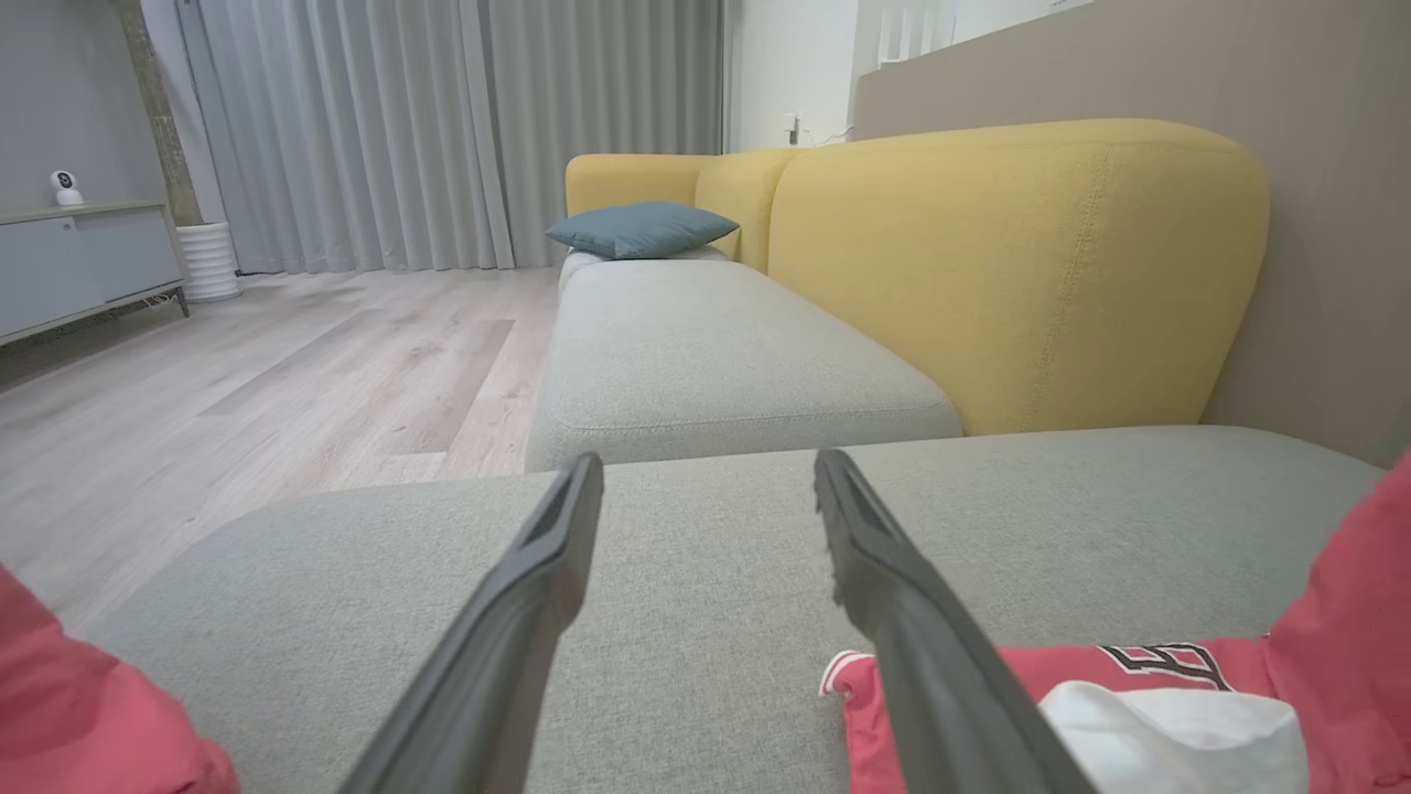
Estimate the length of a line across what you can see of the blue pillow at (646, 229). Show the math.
Real size ≈ 60.4 cm
Opposite edges: (554, 239), (734, 221)
Size in the image = √((734 − 554)² + (239 − 221)²) = 181 px
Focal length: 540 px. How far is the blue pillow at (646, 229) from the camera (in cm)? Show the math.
Depth = focal length × real size / size in the image = 540 × 60.4 / 181 = 180.2 cm
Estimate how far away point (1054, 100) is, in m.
0.95
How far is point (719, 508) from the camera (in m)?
0.39
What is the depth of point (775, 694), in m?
0.25
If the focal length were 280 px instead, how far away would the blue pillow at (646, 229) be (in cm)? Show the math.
Depth = focal length × real size / size in the image = 280 × 60.4 / 181 = 93.4 cm
